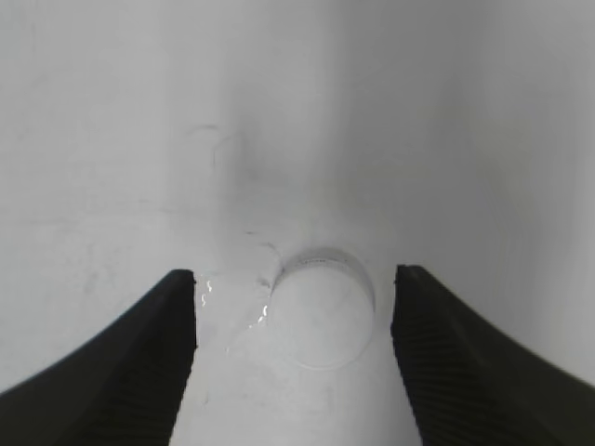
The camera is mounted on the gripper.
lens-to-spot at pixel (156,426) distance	9.2 centimeters
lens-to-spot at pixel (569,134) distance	15.3 centimeters
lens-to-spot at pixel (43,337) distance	18.8 centimeters
